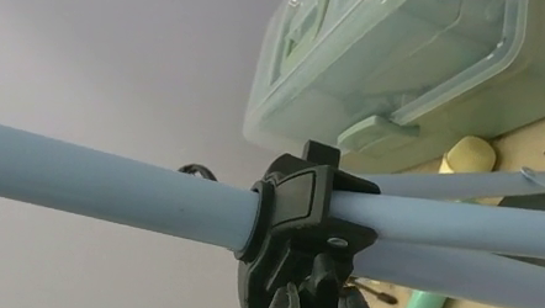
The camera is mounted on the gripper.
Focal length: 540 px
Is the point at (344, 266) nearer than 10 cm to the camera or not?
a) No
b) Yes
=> a) No
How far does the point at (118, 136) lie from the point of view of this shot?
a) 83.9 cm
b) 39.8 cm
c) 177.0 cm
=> a) 83.9 cm
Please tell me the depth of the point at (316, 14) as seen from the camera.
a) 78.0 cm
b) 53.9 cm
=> b) 53.9 cm
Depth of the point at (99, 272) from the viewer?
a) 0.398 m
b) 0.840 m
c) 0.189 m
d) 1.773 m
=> b) 0.840 m
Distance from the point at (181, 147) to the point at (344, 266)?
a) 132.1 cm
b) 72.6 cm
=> b) 72.6 cm
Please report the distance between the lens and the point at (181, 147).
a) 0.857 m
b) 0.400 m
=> a) 0.857 m
